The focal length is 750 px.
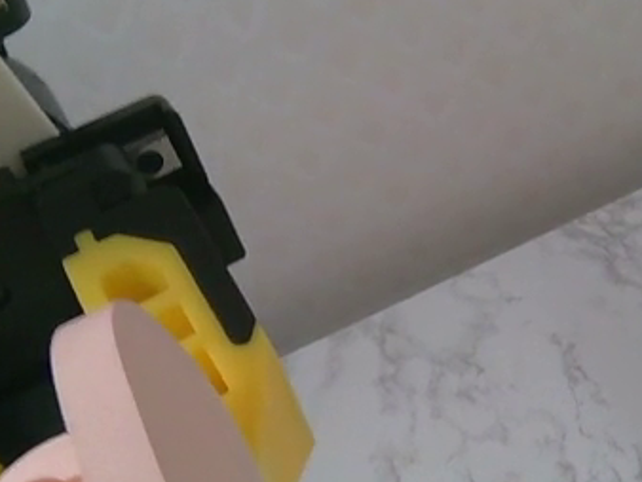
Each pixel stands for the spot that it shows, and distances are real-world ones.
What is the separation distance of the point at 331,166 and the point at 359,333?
0.16 m

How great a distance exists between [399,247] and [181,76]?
0.28 metres

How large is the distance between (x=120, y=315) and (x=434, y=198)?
69.3 cm

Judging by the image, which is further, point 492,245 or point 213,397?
point 492,245

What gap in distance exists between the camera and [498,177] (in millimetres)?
773

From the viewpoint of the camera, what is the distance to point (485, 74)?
0.72 m

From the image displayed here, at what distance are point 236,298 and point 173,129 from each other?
0.177 feet

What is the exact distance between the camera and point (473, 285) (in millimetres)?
715

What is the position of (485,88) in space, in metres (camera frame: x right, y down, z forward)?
(0.161, -0.150, 0.725)

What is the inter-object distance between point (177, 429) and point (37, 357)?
95 mm

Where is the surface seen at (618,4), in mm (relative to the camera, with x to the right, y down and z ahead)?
(292, -234, 711)

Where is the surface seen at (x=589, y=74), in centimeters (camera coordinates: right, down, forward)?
(27.4, -17.0, 74.0)

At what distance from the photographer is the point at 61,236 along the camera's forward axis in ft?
0.49

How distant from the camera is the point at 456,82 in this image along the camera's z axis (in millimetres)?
716

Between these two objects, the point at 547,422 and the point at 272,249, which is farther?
the point at 272,249

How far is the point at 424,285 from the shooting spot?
2.682 ft

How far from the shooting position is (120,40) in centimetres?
64.1

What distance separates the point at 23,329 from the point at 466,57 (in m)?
0.61

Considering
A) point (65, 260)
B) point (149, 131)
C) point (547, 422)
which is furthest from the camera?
point (547, 422)

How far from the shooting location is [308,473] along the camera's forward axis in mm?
599

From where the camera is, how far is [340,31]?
67.1 centimetres

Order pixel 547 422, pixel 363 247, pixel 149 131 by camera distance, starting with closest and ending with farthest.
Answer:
pixel 149 131 → pixel 547 422 → pixel 363 247

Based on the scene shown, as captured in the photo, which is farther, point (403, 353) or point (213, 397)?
point (403, 353)
